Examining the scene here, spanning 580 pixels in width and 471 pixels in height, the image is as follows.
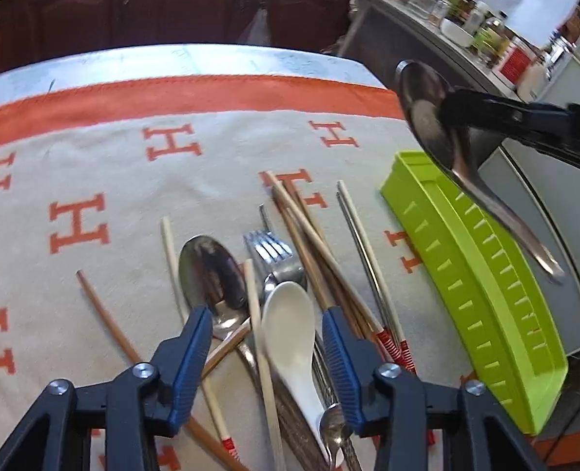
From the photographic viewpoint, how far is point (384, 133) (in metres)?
0.348

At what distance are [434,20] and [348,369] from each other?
107.7 cm

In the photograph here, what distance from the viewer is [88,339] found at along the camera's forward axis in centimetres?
13.4

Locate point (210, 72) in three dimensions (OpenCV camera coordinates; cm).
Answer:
(-9.1, -19.3, 31.0)

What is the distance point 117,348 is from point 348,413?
12.9 cm

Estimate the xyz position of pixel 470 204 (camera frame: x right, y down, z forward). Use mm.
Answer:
(210, -34, 302)

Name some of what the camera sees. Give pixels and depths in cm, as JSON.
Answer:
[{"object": "beige cloth", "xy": [91, 179], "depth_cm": 18.6}, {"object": "lime-green tray", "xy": [476, 286], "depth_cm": 20.8}, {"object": "white ceramic spoon", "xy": [291, 340], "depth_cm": 16.8}]

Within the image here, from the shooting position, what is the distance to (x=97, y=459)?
0.100 metres

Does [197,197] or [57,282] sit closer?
[57,282]

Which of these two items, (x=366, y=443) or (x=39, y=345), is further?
(x=366, y=443)

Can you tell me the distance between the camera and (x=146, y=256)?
0.173 meters

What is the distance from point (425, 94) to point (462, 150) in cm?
3.3

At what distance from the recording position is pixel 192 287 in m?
0.156

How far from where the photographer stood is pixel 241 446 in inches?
5.21

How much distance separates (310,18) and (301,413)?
1076 millimetres

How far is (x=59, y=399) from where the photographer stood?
5.4 centimetres

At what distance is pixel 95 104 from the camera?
0.226 meters
